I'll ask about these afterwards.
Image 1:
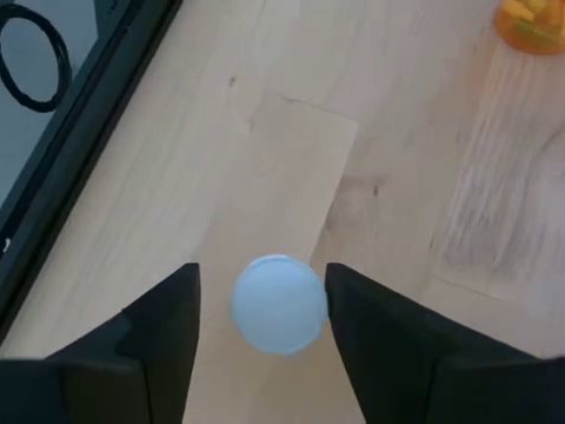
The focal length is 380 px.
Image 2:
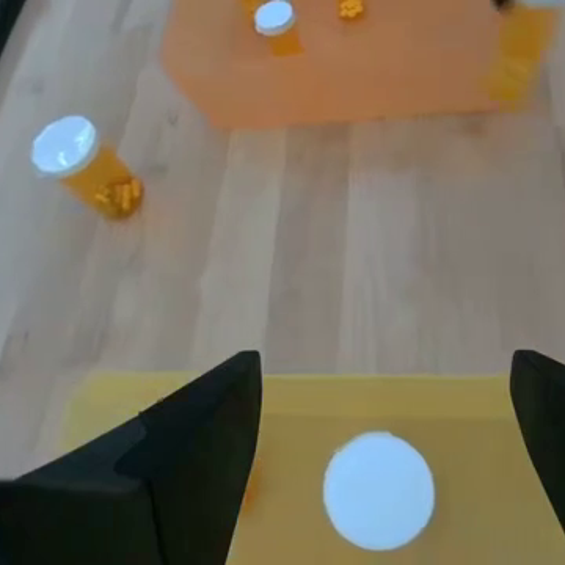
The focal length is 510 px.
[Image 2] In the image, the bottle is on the left.
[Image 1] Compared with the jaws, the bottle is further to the right in the image.
